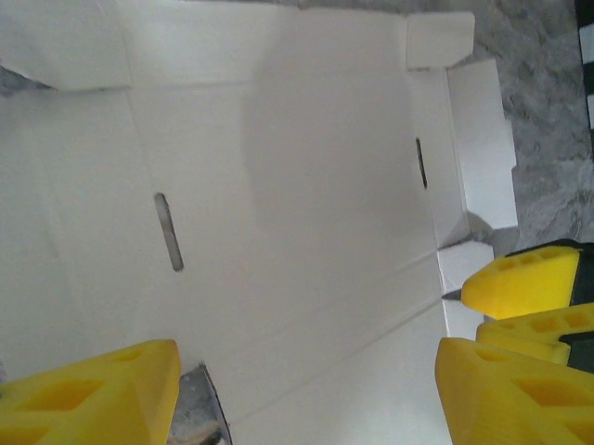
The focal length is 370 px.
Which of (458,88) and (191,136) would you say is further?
(458,88)

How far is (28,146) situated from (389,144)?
211mm

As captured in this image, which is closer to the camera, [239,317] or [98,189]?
[98,189]

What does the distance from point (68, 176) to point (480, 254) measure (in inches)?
12.48

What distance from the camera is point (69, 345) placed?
6.23 inches

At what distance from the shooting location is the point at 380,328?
10.29 inches

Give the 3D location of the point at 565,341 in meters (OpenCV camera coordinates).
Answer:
(0.103, 0.046, 0.140)

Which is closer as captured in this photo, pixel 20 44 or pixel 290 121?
pixel 20 44

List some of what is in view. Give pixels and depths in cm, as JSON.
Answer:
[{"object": "paper box", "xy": [279, 167], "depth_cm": 21.4}]

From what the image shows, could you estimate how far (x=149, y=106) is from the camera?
174 millimetres

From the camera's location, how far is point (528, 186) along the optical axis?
14.70 inches

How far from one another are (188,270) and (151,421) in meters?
0.113

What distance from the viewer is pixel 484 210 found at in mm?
331

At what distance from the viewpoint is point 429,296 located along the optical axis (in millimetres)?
290

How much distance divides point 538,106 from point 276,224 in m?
0.341

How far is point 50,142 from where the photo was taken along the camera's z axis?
0.153 m

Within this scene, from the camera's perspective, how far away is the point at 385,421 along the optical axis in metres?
0.265

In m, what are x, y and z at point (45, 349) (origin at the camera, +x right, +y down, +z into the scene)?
(-0.109, 0.054, 0.153)
